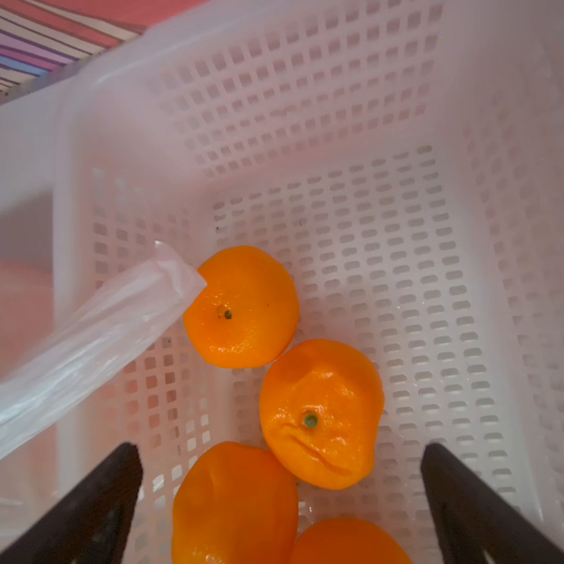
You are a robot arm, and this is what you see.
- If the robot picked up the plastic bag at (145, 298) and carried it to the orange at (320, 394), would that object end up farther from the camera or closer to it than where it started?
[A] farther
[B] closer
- A
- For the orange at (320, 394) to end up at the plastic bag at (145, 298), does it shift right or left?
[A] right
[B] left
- B
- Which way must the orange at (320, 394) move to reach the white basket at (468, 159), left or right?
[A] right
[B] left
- A
